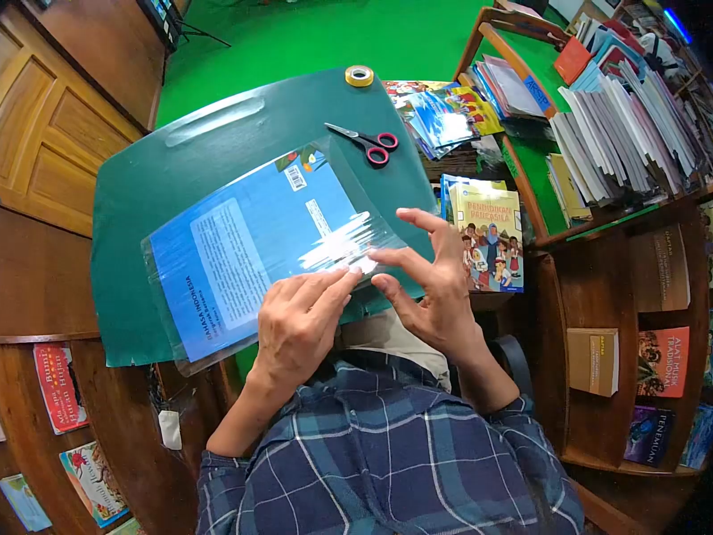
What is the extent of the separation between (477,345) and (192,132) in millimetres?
540

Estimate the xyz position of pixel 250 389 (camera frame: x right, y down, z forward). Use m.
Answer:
(-0.109, 0.129, 0.252)

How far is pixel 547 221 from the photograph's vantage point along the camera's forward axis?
70.1 cm

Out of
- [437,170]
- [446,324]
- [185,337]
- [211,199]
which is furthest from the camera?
[437,170]

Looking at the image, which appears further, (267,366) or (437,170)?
(437,170)

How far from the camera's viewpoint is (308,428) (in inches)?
9.01

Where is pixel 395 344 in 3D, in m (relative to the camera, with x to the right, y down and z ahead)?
(0.073, 0.140, 0.487)

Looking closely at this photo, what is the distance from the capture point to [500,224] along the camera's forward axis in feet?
2.25

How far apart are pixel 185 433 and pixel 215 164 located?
791 mm

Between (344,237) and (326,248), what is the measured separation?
27mm

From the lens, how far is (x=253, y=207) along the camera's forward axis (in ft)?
1.15

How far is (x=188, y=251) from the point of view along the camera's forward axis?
33.4cm

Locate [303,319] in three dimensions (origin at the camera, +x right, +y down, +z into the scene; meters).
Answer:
(-0.045, 0.044, 0.228)

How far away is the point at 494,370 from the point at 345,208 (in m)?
0.28

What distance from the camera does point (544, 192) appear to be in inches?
28.14

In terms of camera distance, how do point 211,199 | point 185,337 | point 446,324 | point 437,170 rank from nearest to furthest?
1. point 446,324
2. point 185,337
3. point 211,199
4. point 437,170

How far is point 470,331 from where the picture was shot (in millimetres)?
252

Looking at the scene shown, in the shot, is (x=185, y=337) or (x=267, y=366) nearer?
(x=267, y=366)

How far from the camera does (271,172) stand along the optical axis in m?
0.36

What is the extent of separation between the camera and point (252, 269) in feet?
1.11

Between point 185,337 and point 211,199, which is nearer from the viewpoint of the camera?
point 185,337

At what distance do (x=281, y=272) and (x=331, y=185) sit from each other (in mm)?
134

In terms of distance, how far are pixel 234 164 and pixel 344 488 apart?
0.42m
